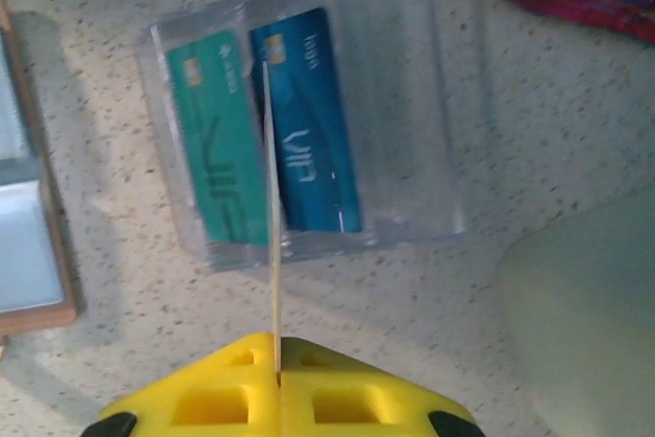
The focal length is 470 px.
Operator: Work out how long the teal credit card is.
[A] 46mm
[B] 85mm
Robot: [B] 85mm
